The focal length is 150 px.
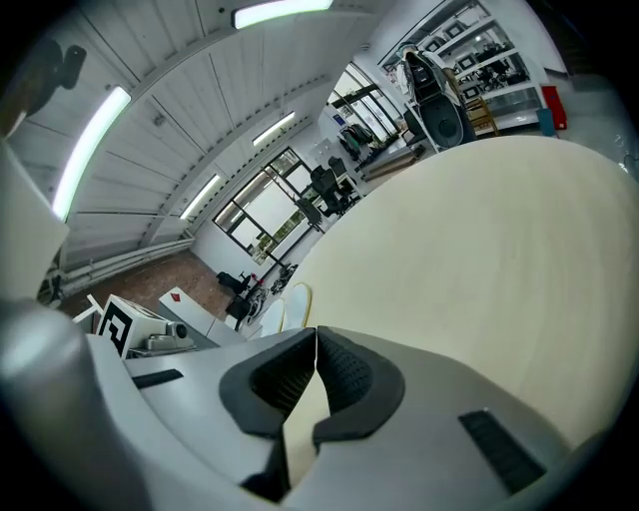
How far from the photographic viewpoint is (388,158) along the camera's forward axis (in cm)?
355.2

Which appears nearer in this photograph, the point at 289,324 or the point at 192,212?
the point at 289,324

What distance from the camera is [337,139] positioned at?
4.534 metres

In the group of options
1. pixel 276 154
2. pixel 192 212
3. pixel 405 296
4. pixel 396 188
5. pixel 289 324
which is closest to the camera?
pixel 405 296

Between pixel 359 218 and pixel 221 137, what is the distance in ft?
10.432

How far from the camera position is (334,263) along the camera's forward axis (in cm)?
47.1

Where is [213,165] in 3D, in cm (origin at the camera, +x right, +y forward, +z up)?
(-226.1, 269.1, 191.4)

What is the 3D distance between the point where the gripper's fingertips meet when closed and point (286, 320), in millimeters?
357

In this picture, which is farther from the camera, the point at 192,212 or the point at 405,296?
the point at 192,212

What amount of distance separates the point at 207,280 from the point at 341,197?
13.270 feet

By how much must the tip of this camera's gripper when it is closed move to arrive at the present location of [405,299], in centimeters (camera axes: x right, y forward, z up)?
(14.6, 10.4, -2.1)

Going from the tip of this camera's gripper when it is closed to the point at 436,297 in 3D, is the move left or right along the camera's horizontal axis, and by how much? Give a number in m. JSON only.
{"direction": "right", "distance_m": 0.174}

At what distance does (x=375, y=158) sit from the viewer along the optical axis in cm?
464.3

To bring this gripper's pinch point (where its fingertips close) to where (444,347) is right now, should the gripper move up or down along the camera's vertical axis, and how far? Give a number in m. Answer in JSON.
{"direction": "down", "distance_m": 0.055}

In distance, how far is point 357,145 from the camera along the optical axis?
430.3 cm

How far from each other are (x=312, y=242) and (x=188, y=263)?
346.9cm

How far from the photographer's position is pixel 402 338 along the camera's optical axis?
171 mm

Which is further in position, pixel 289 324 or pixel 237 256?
pixel 237 256

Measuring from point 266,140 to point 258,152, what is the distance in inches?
18.24

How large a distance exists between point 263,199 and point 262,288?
9.237 feet

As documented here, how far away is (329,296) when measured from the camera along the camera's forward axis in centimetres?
36.6

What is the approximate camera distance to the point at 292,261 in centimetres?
374.0

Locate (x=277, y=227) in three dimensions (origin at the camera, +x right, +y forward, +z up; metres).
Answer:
(-1.285, 4.872, 0.827)

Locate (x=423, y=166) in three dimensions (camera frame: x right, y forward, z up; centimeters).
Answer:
(42.5, 47.8, 34.0)

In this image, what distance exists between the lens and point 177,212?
272.6cm

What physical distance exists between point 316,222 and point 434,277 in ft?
6.809

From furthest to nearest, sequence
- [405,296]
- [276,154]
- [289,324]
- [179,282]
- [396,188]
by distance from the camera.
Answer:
[276,154] > [179,282] > [396,188] > [289,324] > [405,296]
